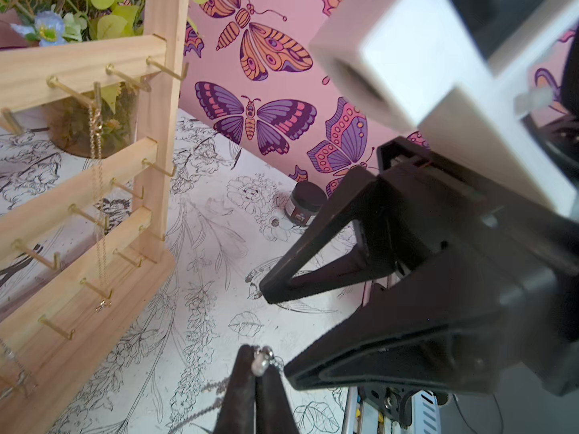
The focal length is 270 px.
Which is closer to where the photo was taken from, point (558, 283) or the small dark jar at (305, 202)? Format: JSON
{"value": "point (558, 283)"}

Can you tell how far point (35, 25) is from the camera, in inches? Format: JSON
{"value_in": 11.4}

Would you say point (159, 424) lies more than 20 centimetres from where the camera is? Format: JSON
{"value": true}

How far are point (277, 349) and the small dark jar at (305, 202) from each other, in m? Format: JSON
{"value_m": 0.256}

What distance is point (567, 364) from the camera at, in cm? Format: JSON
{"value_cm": 10.2}

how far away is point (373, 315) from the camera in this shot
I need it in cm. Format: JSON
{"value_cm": 10.1}

